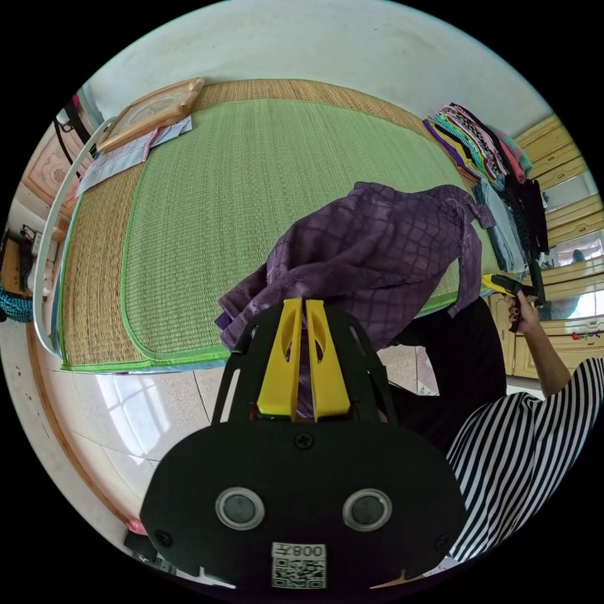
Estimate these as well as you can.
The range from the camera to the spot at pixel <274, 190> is 314 millimetres.
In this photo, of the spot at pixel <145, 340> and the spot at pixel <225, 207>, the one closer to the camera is the spot at pixel <145, 340>.
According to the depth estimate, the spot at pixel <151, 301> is 252 millimetres from the camera.
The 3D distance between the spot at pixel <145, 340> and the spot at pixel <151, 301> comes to 72 millimetres.
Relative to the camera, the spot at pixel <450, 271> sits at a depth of 369 millimetres.
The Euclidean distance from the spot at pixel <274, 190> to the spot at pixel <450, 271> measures 475 millimetres.
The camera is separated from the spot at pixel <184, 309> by 263 millimetres.
